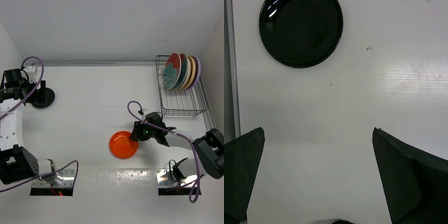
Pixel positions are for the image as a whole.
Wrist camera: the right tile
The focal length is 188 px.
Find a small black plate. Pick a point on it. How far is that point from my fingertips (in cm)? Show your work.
Where the fingertips would meet: pixel (317, 132), depth ≈ 14.9 cm
Small black plate: pixel (301, 28), depth ≈ 33.2 cm
Forward = object depth - fingertip depth = 33.2 - 14.9 = 18.3 cm
Right of the fingertips ≈ -3.8 cm
Down from the fingertips ≈ -16.3 cm
Total distance = sqrt(forward^2 + right^2 + down^2) = sqrt(18.3^2 + (-3.8)^2 + (-16.3)^2) = 24.8 cm
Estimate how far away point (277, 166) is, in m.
0.386
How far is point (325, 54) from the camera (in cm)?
32.8
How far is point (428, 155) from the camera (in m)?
0.089
